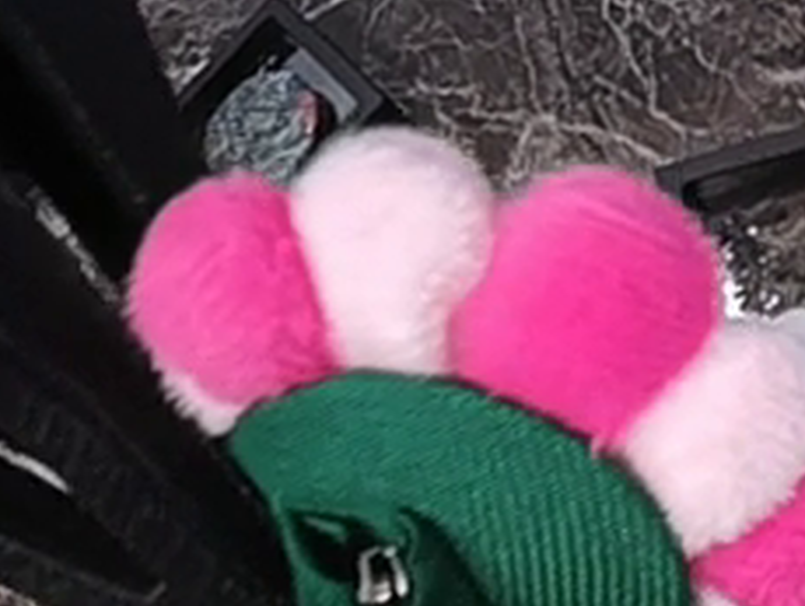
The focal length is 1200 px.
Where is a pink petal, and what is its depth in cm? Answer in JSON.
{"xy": [589, 313], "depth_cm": 7.7}
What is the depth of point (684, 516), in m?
0.079
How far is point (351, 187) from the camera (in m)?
0.084
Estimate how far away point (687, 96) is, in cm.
30.2
